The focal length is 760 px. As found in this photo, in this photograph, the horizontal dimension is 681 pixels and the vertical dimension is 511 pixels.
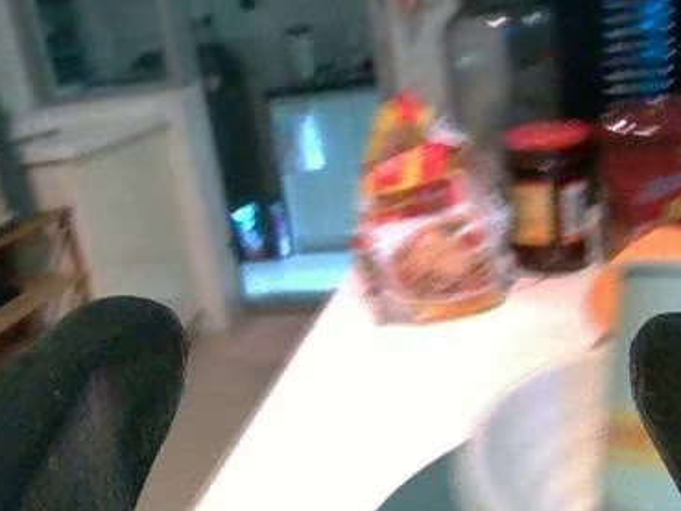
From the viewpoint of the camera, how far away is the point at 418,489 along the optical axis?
28.5 cm

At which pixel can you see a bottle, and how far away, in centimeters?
(501, 24), 57.3 centimeters

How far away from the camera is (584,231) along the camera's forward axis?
543mm

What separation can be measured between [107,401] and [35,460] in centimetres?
1.5

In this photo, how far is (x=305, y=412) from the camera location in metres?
0.424

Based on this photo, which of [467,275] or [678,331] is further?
[467,275]

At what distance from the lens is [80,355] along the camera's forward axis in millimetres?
79

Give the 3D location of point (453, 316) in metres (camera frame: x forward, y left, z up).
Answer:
(0.506, -0.076, -0.041)

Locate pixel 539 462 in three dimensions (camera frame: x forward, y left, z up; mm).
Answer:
(258, -69, -72)

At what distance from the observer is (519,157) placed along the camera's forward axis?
54.4cm

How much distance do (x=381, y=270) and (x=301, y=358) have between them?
79 millimetres

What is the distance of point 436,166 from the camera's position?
19.52 inches

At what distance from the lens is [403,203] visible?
19.44 inches

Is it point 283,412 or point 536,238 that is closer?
point 283,412

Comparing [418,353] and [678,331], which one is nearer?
[678,331]

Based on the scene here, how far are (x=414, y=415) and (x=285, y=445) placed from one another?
0.071m

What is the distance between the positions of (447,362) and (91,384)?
1.297 feet

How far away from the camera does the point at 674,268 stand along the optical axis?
219 millimetres
